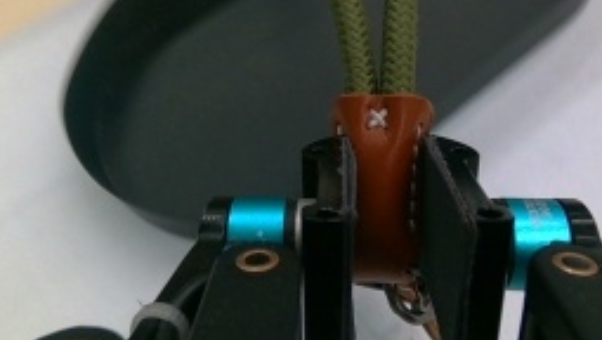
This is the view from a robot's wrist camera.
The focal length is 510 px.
Query: Could you figure out which of the surface at (258, 279) and the surface at (348, 112) is farther away?
Result: surface at (348, 112)
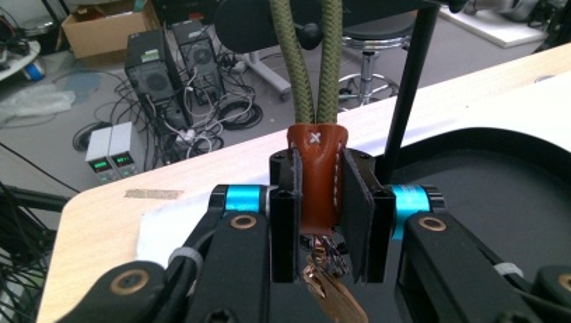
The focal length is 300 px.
Query: Could you figure out which of the surface at (435, 98) and the surface at (463, 28) is farther away?
Result: surface at (463, 28)
